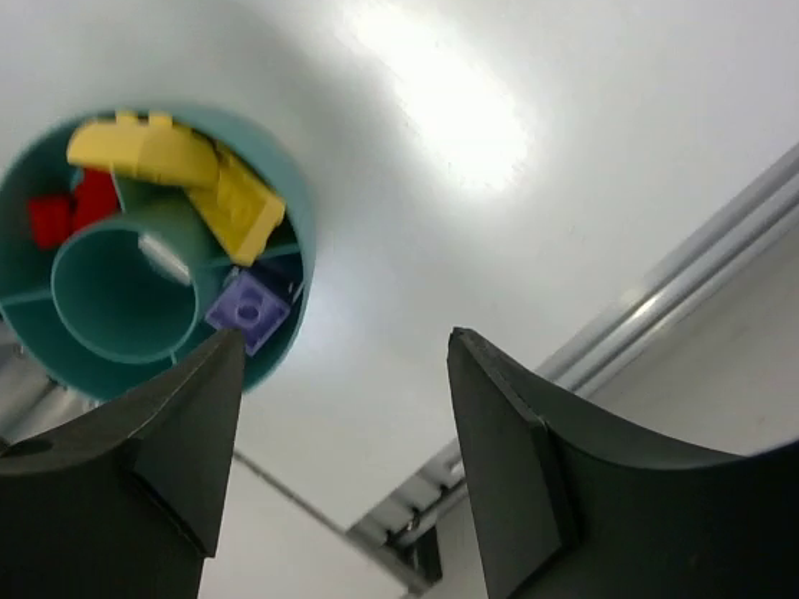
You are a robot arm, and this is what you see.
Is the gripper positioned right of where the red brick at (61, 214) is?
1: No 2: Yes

2

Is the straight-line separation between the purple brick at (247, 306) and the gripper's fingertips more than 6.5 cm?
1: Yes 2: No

1

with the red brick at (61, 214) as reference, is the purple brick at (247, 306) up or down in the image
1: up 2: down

2

